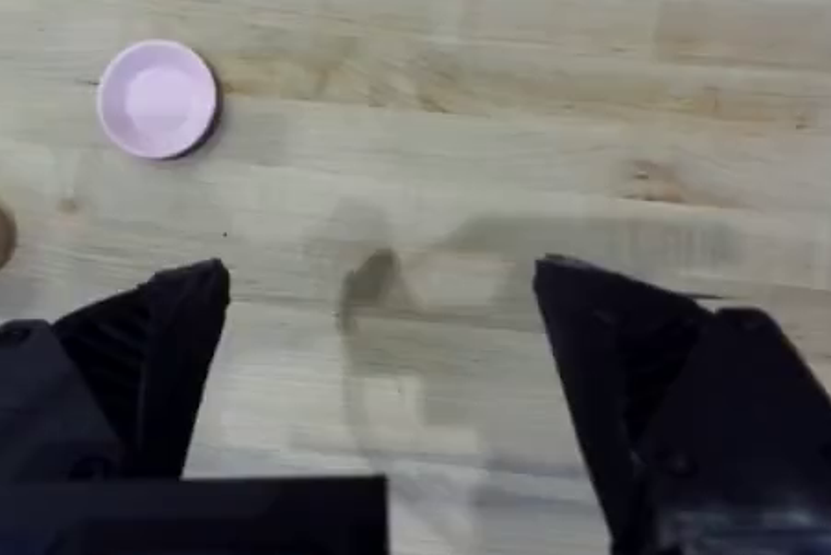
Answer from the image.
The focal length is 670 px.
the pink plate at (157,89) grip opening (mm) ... 79
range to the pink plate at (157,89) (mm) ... 451
